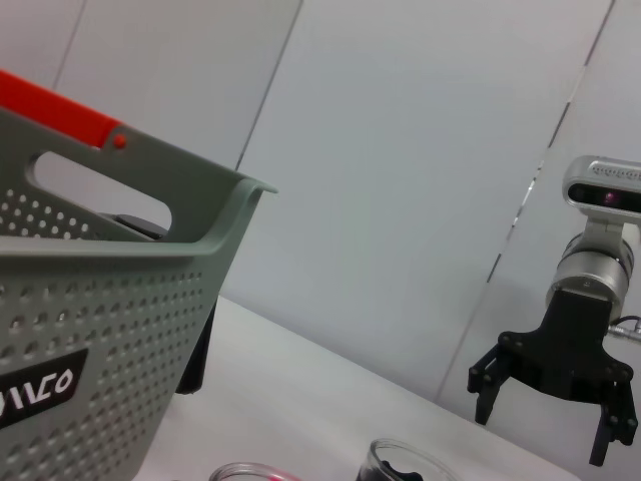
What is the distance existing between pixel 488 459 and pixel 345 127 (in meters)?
0.45

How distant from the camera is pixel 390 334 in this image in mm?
814

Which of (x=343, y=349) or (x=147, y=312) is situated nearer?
(x=147, y=312)

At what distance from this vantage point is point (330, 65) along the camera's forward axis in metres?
0.84

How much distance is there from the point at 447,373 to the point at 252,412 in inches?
14.32

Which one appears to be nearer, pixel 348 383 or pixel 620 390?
pixel 620 390

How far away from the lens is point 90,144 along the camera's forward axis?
0.40 meters

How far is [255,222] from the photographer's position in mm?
866

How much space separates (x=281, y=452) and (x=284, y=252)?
0.42 meters

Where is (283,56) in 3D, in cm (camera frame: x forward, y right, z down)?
(85.8, -4.2, -26.2)

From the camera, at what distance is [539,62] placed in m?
0.77

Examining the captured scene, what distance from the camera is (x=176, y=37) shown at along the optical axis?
2.868ft

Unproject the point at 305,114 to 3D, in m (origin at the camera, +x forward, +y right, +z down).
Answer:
(0.849, -0.011, -0.179)

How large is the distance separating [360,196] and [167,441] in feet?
1.61

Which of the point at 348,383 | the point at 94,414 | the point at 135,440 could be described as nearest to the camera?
the point at 94,414

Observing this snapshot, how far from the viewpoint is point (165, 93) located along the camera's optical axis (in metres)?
0.88

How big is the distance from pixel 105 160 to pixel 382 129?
493mm

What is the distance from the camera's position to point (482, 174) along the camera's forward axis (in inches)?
31.02

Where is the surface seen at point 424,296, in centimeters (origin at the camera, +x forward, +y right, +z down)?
(80.4, 14.5, 6.9)

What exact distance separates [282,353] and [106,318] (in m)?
0.48

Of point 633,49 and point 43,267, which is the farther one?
point 633,49

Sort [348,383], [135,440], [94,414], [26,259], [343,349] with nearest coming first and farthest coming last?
[26,259], [94,414], [135,440], [348,383], [343,349]

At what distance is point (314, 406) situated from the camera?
0.58m
